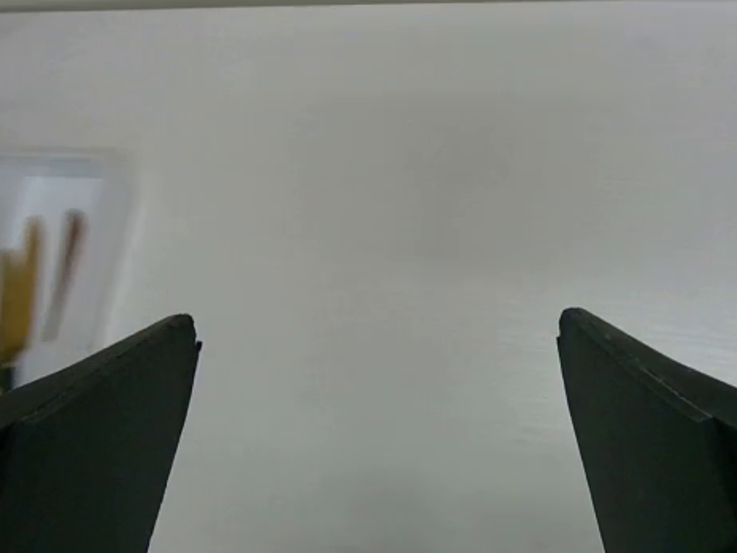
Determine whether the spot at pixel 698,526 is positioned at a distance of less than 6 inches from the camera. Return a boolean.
True
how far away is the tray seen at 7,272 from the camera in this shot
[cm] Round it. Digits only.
48
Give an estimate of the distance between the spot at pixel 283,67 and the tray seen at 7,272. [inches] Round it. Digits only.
10
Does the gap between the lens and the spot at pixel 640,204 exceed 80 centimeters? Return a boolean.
False
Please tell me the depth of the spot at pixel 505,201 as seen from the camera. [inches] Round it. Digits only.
15
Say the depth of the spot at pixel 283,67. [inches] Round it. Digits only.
18
